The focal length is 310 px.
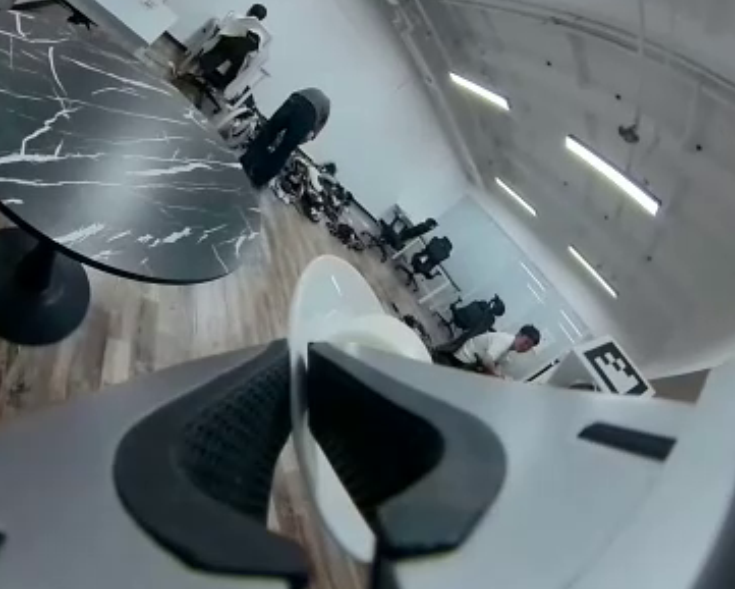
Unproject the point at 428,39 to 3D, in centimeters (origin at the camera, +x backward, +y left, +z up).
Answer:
(-394.0, -122.7, 397.9)

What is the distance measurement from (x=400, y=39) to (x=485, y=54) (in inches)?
57.29

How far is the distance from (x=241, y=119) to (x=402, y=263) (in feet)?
13.959

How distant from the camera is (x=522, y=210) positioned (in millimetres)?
6767

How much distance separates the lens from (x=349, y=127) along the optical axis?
4942 mm

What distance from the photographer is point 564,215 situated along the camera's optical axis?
6.290 metres

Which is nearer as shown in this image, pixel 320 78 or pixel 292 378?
pixel 292 378

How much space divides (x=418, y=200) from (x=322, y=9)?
175.50 inches

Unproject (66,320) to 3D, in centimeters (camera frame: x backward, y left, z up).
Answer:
(-73.1, 94.0, -16.2)

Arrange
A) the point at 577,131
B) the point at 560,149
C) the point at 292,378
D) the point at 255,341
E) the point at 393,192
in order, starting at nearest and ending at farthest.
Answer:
the point at 292,378 → the point at 255,341 → the point at 577,131 → the point at 560,149 → the point at 393,192

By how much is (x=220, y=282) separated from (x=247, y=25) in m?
2.438

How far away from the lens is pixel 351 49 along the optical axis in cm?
387.5

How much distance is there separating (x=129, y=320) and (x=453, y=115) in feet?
20.057

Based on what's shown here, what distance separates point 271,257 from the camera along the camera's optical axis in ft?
7.297

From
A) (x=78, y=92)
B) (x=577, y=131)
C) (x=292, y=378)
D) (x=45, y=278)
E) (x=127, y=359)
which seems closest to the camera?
(x=292, y=378)

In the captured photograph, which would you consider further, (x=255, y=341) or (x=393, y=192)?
(x=393, y=192)

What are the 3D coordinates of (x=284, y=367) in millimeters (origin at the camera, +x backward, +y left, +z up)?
(-106, 27, -26)

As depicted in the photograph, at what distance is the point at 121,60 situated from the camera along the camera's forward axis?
48.9 centimetres

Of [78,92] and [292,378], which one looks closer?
[292,378]

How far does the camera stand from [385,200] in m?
6.563

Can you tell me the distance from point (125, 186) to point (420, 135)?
6312 mm

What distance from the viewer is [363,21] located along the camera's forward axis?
11.806 ft

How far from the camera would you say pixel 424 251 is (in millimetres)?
6000
